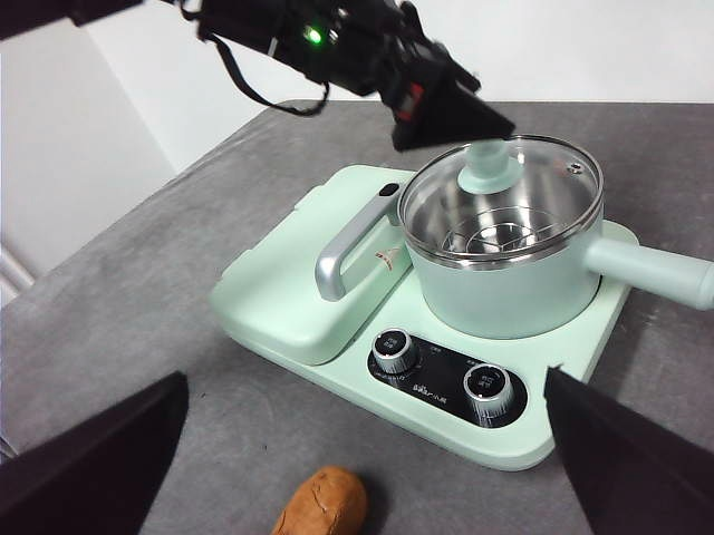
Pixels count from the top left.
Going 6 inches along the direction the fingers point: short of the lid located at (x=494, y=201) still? Yes
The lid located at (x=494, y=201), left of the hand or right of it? Right
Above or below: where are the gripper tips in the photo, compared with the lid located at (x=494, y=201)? Below
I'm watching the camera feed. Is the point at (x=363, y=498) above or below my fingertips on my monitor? Below
